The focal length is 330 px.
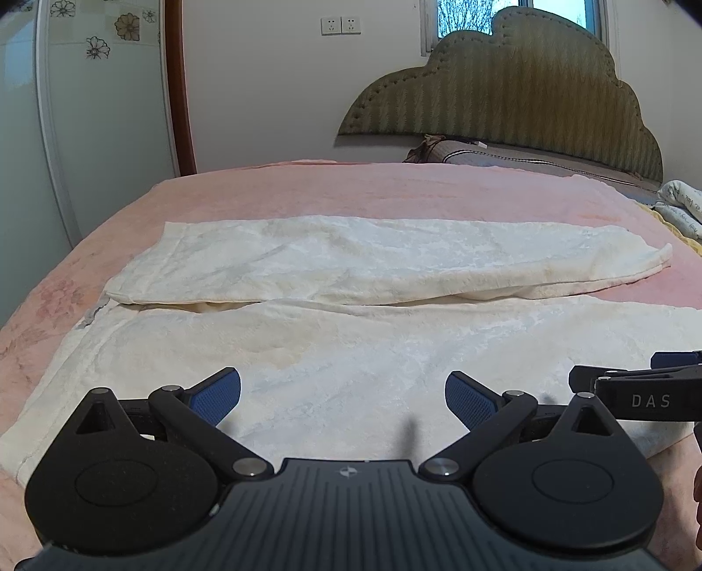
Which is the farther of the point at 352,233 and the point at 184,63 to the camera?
the point at 184,63

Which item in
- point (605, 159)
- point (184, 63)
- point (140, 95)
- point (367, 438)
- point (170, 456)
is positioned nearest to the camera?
point (170, 456)

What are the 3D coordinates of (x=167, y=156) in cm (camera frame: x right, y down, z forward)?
(-86.3, -66.0, 130.3)

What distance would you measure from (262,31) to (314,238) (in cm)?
140.2

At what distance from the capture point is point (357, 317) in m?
0.270

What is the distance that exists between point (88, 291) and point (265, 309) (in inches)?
11.06

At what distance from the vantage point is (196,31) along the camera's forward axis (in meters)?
1.071

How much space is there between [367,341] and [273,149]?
4.756ft

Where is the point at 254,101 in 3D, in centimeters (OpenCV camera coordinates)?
(-43.6, -91.0, 131.3)

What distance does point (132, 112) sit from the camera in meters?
0.964

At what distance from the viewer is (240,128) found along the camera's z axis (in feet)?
4.549

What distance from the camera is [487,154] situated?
3.608 feet

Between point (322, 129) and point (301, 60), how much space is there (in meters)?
0.359

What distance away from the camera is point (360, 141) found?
1.412m

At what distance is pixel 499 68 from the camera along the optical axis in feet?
3.715

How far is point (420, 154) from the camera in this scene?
1327 mm

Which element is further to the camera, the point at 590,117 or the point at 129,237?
the point at 590,117

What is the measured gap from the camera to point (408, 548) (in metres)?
0.040

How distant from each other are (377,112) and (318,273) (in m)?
1.284

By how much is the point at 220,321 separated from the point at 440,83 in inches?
57.03

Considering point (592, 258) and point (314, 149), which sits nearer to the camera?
point (592, 258)

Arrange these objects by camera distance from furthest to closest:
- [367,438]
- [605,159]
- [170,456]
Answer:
[605,159] > [367,438] > [170,456]

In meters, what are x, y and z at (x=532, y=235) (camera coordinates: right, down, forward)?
(0.296, -0.094, 0.458)
